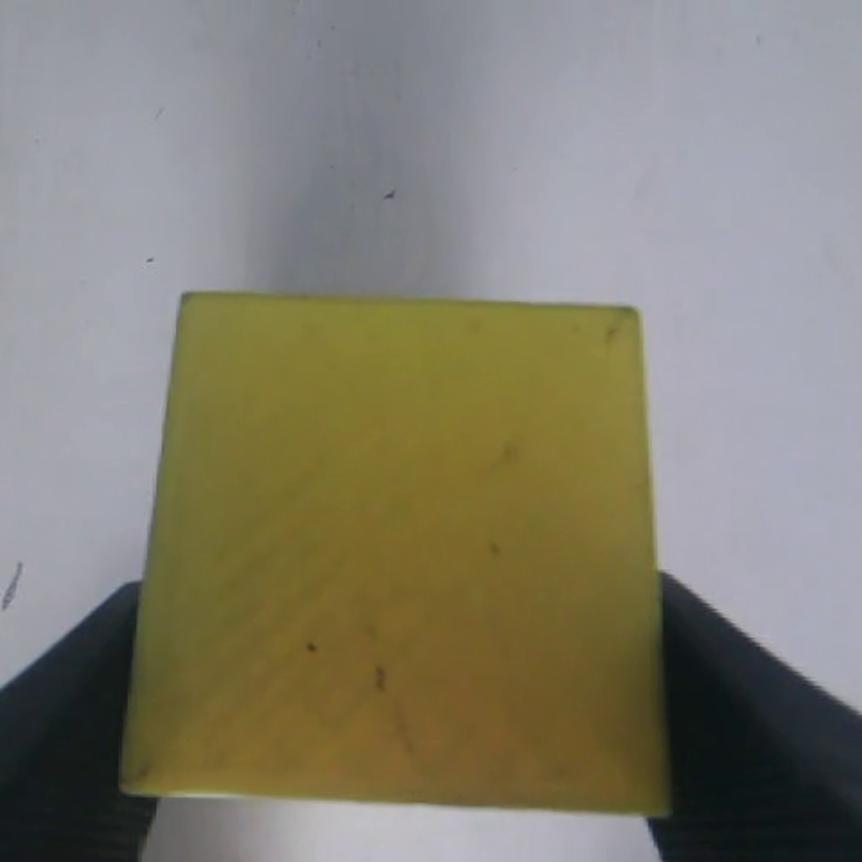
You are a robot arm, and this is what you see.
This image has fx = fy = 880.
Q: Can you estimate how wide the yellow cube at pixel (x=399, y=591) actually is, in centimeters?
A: 5.7
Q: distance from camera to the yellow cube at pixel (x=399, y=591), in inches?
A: 3.9
